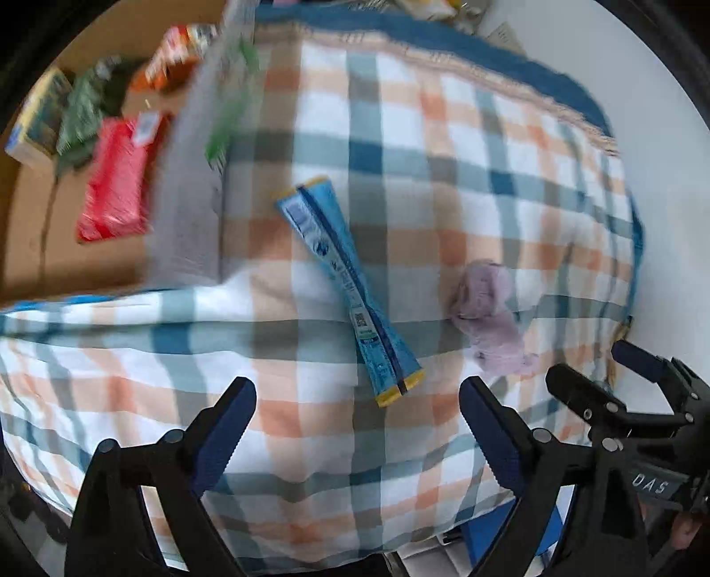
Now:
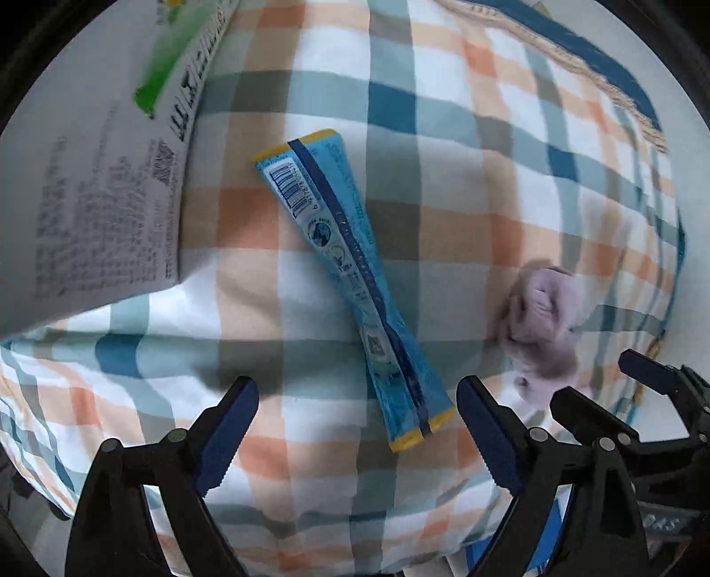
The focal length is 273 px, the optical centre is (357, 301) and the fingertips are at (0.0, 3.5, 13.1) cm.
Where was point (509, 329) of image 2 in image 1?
[458, 310]
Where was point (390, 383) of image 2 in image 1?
[372, 346]
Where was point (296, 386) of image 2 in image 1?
[306, 354]
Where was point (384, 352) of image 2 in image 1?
[366, 323]
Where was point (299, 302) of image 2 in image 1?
[306, 293]
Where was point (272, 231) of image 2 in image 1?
[287, 246]
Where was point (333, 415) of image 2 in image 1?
[332, 377]
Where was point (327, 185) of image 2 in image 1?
[323, 215]
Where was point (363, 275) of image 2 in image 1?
[350, 273]
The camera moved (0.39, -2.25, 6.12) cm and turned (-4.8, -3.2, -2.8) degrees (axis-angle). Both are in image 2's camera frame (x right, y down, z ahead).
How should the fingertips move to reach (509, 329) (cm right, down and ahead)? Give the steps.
Same point in image 1: (458, 310)
Lens distortion: too large to triangulate
Estimated depth ≈ 14.4 cm
Right of the camera ≈ 9.0 cm
Down from the camera ≈ 1.7 cm
Offset = (right, down, depth) - fingertips = (9.0, 1.7, 14.4) - (0.0, 3.5, 13.1) = (9.0, -1.8, 1.3) cm
Would the fingertips close on that exact spot? no
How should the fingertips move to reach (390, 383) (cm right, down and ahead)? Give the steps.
Same point in image 1: (372, 346)
Lens distortion: small
Corrected for the turn = (372, 346) rotated by (4.8, 3.2, 2.8) degrees = (385, 324)
Shift in y = 324 - 383 = -59 px
Pixels from centre = 324 - 301 = 23 px
Depth = (focal length · move down - pixels from centre · move ahead) / shift = (273 · (-2.25) - 23 · 6.12) / (-59) = (-614.25 - 140.76) / (-59) = -755.01 / (-59) = 12.8 cm
Right of the camera ≈ 1.6 cm
Down from the camera ≈ 4.0 cm
Offset = (right, down, depth) - fingertips = (1.6, 4.0, 12.8) - (0.0, 3.5, 13.1) = (1.6, 0.5, -0.3) cm
Would the fingertips close on that exact spot? yes
